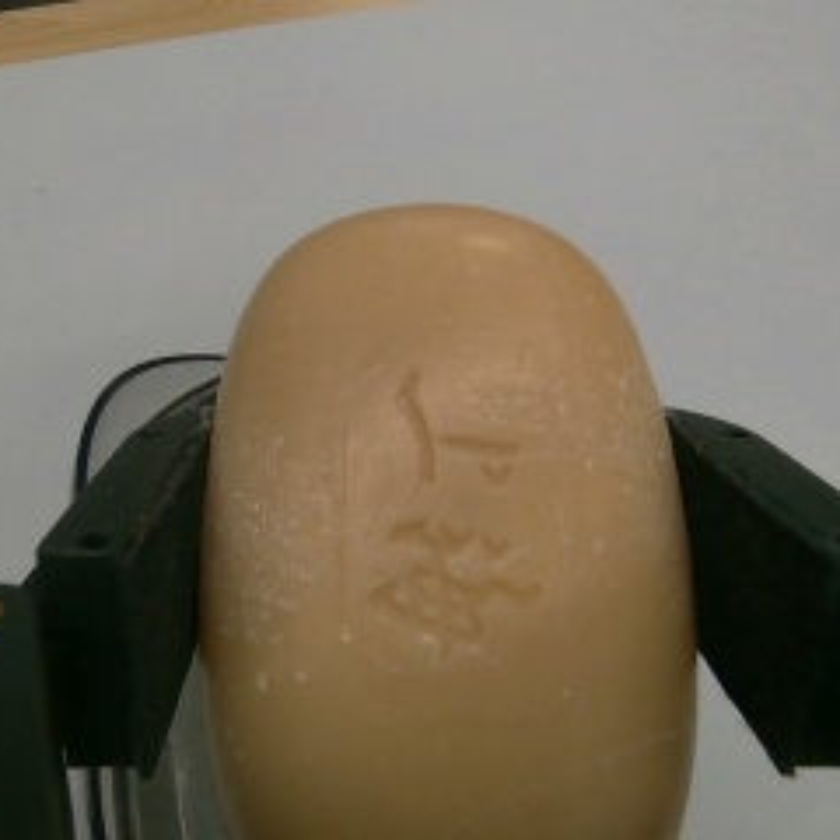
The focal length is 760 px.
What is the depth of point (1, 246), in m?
0.248
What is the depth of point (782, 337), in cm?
23.5
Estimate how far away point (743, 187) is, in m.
0.272
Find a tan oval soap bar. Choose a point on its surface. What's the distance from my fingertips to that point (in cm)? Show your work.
Where the fingertips would meet: at (422, 463), depth ~ 11.2 cm
Tan oval soap bar: at (449, 603), depth ~ 7.1 cm
Forward = object depth - fingertip depth = 7.1 - 11.2 = -4.1 cm
Right of the fingertips ~ -0.1 cm
Down from the fingertips ~ 1.1 cm
Distance = sqrt(forward**2 + right**2 + down**2) = sqrt((-4.1)**2 + (-0.1)**2 + 1.1**2) = 4.2 cm
